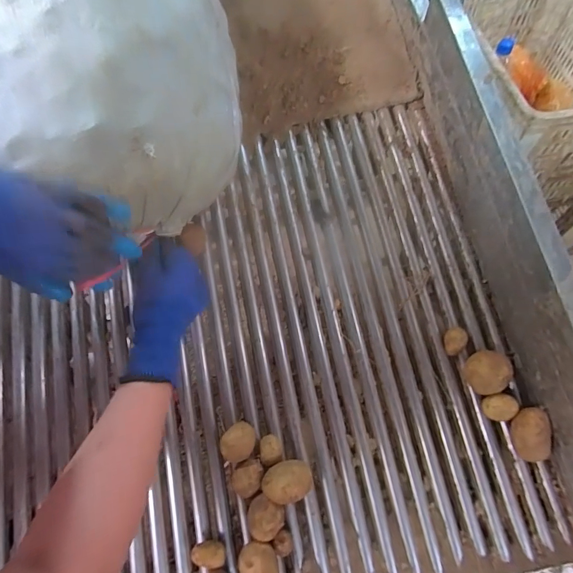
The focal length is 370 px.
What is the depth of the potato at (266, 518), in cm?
42.9
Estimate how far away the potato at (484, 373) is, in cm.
46.1
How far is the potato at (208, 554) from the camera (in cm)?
43.0
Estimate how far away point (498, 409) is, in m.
0.446
